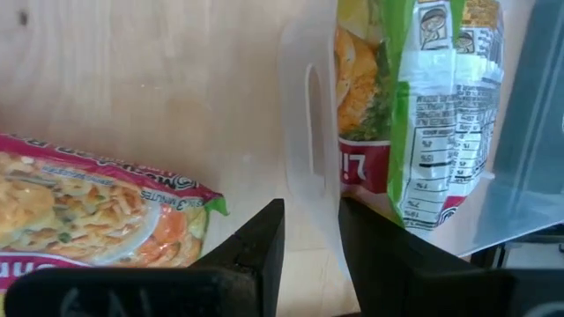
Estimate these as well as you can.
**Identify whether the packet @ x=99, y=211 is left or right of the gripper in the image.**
left

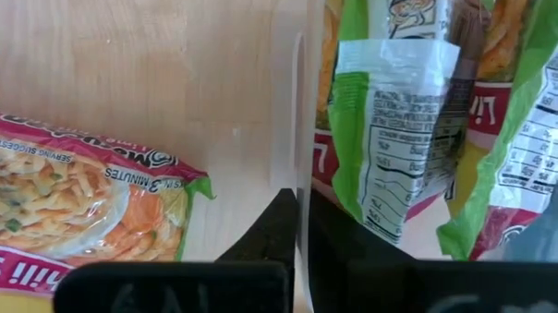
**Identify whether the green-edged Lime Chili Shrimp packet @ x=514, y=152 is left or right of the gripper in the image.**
right

